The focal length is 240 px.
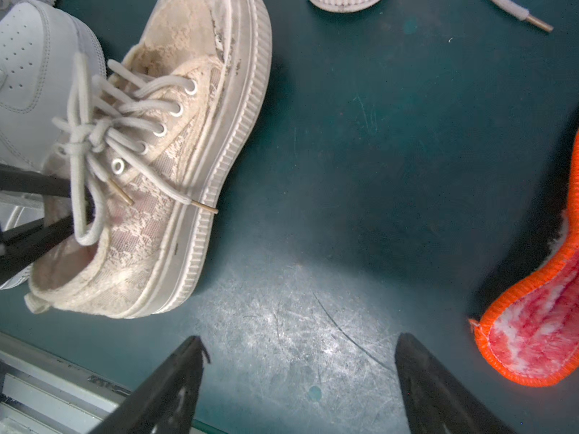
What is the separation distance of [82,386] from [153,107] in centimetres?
27.3

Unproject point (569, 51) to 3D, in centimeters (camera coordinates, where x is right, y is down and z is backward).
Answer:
(19.6, -10.8, -16.9)

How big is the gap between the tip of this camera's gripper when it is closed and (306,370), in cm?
12.6

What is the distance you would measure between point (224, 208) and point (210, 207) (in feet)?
0.150

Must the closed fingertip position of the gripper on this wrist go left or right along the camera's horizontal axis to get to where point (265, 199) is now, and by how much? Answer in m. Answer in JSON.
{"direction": "left", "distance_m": 0.022}

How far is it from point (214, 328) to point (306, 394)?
0.094 m

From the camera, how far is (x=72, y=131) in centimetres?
15.2

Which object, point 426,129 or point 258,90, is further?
point 426,129

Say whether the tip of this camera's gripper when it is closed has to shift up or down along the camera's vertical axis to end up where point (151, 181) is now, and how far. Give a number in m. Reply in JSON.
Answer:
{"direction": "up", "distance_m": 0.071}

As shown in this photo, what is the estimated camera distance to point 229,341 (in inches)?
8.56

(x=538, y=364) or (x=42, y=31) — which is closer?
(x=538, y=364)

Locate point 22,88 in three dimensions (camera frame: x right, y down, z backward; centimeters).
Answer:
(-23.5, -10.5, -21.3)

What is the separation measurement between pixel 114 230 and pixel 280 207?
0.121 metres

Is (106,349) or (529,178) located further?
(106,349)

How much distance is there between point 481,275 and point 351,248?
0.092m

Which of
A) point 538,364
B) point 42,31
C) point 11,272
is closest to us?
point 11,272

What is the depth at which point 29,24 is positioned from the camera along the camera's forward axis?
21.5 cm

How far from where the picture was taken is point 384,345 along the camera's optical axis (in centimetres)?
18.8

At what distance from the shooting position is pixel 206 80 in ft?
0.498

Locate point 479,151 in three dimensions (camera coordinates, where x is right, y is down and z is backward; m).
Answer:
(0.140, -0.045, -0.179)

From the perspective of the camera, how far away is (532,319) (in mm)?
159

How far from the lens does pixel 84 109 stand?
14.7cm

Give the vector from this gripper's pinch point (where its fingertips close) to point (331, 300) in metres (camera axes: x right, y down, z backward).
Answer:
(0.034, 0.013, -0.103)

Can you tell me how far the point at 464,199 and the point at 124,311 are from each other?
0.256m

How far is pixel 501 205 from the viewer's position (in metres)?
0.174

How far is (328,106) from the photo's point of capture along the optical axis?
20.6 cm

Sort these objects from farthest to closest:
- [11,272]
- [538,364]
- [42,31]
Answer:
[42,31] > [538,364] > [11,272]
